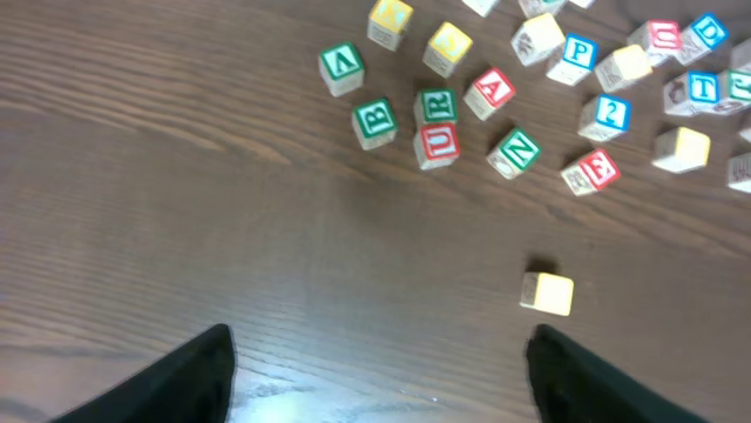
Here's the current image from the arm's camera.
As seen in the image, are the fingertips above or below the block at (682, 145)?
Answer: below
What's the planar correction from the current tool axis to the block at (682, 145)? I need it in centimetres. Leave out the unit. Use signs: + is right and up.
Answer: [+27.9, -2.5]
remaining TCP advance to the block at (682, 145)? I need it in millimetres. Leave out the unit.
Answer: 269
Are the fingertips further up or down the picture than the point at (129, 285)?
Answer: down
